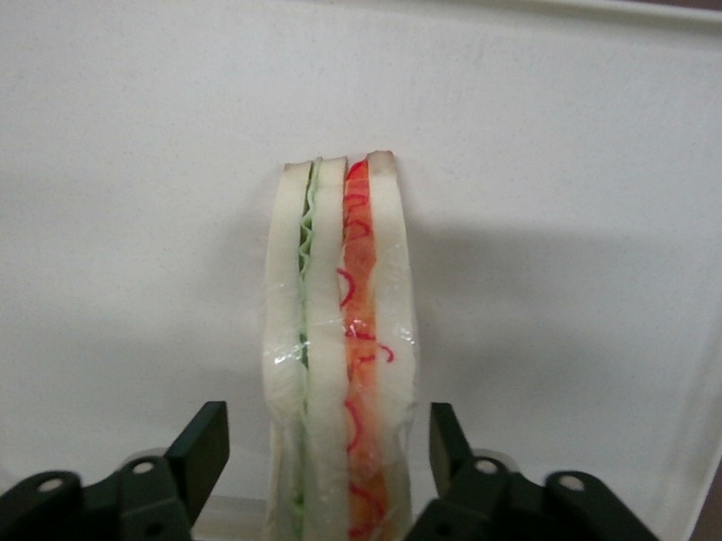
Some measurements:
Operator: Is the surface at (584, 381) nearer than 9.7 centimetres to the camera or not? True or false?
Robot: False
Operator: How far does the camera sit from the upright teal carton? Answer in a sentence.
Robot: I can't tell, because I don't see any upright teal carton.
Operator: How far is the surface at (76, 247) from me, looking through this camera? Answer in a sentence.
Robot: In camera coordinates, the surface at (76, 247) has a depth of 19.7 centimetres.
